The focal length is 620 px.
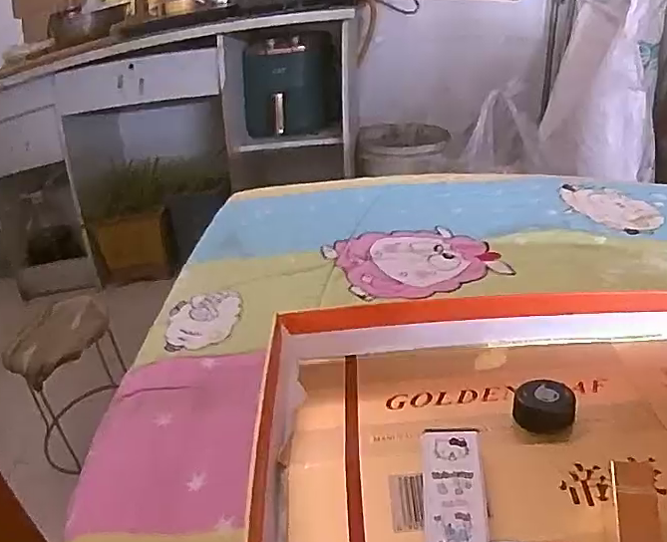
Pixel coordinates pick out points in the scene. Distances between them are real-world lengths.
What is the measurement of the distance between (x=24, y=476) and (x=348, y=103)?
1209 millimetres

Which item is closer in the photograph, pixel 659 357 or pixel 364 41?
pixel 659 357

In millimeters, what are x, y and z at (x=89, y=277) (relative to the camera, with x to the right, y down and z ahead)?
(-797, -22, 1891)

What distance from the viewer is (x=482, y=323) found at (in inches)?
12.63

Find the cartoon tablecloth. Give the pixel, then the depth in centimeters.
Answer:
(152, 456), 28.6 centimeters

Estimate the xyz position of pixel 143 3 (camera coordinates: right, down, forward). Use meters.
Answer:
(-0.693, -0.935, 1.898)

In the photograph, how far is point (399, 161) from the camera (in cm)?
176.8

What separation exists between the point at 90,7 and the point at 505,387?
211.6 cm

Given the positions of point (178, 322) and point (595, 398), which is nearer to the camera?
point (595, 398)

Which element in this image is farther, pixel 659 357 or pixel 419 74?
pixel 419 74

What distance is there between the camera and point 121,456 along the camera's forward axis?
0.288 m

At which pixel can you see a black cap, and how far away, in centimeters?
(543, 406), 25.8 centimeters

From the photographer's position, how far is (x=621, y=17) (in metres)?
1.229

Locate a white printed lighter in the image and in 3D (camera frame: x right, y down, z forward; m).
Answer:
(456, 501), at (0.045, 0.088, 0.218)

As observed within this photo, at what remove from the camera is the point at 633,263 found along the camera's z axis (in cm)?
40.7

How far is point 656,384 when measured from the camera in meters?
0.283

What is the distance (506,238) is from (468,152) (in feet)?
2.876

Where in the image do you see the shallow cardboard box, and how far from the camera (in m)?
[266, 436], 0.256 m

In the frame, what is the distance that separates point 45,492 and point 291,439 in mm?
1131

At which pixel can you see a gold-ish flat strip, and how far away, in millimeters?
(636, 526), 204 millimeters

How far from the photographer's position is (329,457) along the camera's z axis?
26.1 centimetres

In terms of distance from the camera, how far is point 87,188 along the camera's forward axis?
1802 millimetres
